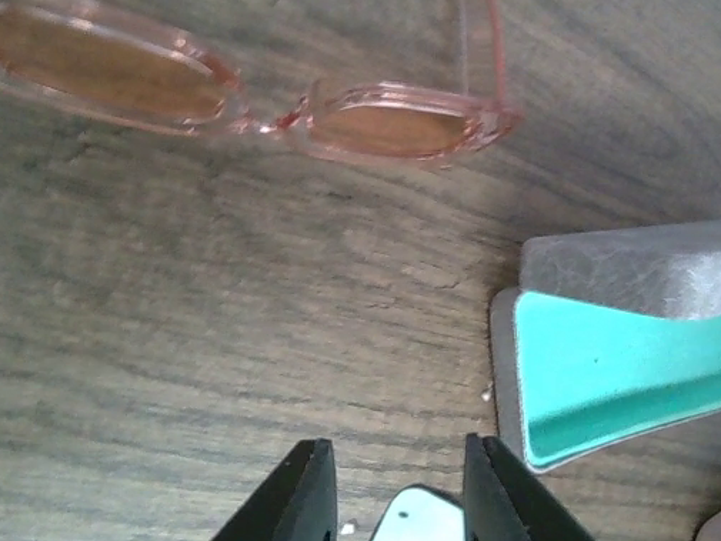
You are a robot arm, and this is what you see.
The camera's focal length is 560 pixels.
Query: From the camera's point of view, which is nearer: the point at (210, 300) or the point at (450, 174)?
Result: The point at (210, 300)
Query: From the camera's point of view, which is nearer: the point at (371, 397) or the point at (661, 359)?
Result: The point at (371, 397)
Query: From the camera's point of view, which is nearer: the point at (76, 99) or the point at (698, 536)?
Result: The point at (76, 99)
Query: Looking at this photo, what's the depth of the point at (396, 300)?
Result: 19.1 centimetres
